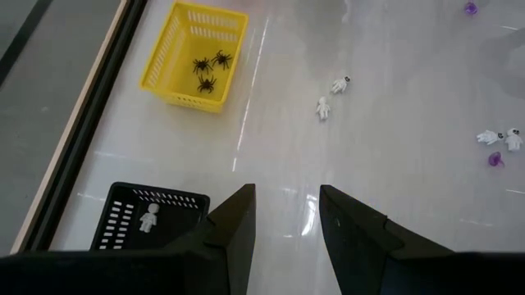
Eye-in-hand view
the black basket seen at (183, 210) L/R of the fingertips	left
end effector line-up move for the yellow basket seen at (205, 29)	left by 0.10m, then up by 0.09m
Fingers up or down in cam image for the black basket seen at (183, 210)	down
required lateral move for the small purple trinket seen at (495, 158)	right
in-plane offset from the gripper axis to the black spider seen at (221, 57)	left by 0.08m, then up by 0.05m
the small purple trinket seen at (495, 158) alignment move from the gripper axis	right by 0.33m, then down by 0.09m
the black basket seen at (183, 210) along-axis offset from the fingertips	0.19m
